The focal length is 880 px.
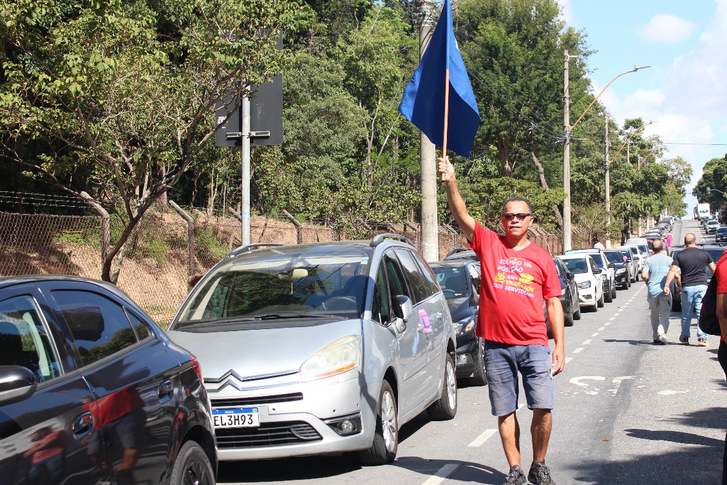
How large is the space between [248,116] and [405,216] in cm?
1122

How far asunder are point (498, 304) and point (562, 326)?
49cm

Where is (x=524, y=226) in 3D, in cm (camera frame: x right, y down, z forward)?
(111, -11, 604)

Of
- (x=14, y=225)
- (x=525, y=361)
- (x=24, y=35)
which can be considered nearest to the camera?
(x=525, y=361)

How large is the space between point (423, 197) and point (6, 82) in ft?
24.4

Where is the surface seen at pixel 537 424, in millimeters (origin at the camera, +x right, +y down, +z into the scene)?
(1198, 1251, 6022)

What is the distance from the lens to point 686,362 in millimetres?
13098

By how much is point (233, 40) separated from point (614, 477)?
7.86 m

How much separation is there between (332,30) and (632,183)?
1513 inches

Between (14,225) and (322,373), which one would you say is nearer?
(322,373)

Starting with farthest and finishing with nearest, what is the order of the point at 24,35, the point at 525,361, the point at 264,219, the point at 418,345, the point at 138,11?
the point at 264,219 → the point at 138,11 → the point at 24,35 → the point at 418,345 → the point at 525,361

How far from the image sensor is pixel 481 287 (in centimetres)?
625

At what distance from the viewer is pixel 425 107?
26.7ft

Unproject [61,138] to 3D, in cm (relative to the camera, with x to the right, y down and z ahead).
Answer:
(-368, -127, 1075)

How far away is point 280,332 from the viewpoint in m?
6.80

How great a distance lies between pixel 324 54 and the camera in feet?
114

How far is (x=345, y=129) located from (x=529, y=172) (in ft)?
76.4

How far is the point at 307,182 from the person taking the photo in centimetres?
2335

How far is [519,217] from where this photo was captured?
6054 mm

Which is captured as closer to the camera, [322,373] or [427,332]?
[322,373]

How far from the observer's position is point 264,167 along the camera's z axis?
2345cm

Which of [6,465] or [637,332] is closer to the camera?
[6,465]

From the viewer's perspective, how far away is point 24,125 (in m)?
10.5
